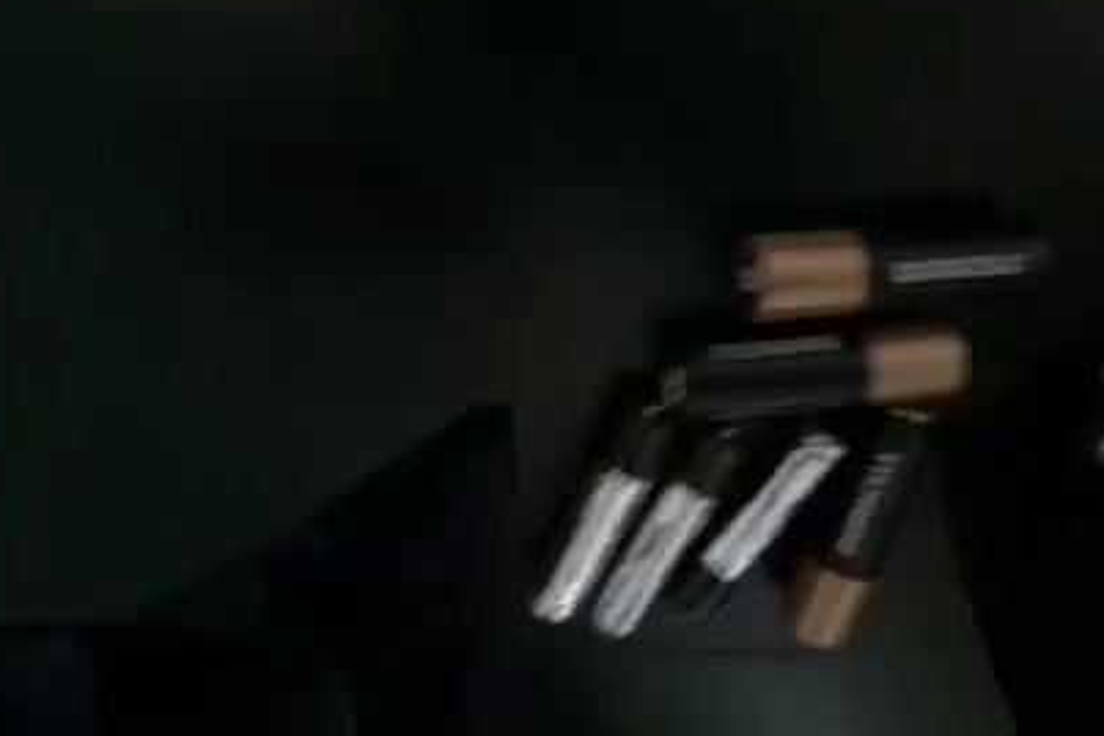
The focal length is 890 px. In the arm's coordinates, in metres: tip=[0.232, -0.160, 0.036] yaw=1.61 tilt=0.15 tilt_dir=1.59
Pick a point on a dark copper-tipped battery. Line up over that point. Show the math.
Dark copper-tipped battery: pixel (789, 377)
Going straight down, the gripper lands at: (651, 304)
Error right in the image ≈ 0.022 m
Error up in the image ≈ -0.010 m
Image right, in the arm's axes = (cos(yaw), sin(yaw)) = (cos(1.61), sin(1.61)) = (-0.039, 0.999)
Image up, in the arm's axes = (-sin(yaw), cos(yaw)) = (-0.999, -0.039)
Move = error right · image right + error up · image up = 0.022 · (-0.039, 0.999) + (-0.010) · (-0.999, -0.039) = (0.009, 0.022) m
New position = tip + move = (0.232, -0.160) + (0.009, 0.022) = (0.241, -0.138) m
Distance to move = √(0.009² + 0.022²) = 0.024 m
Lined up before moving (within 0.02 m)? 0.024 ≥ 0.02, so no
